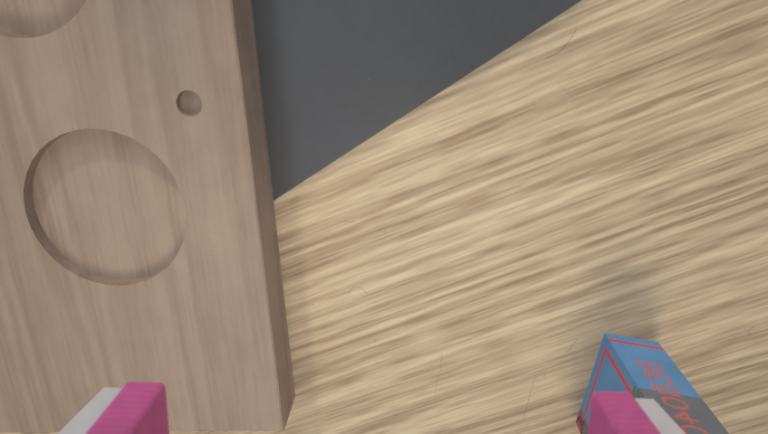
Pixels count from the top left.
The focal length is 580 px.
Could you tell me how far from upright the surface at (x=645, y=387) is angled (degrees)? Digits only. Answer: 0
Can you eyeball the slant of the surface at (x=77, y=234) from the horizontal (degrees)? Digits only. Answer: 0
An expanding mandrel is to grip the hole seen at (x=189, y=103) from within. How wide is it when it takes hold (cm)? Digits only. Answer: 0.8
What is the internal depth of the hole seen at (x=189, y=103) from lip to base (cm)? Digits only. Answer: 0.3
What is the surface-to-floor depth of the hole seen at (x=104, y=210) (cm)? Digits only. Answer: 0.5
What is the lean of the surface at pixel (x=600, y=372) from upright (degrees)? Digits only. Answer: 0
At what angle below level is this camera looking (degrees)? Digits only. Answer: 72
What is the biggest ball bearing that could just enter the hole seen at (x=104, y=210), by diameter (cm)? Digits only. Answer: 5.3
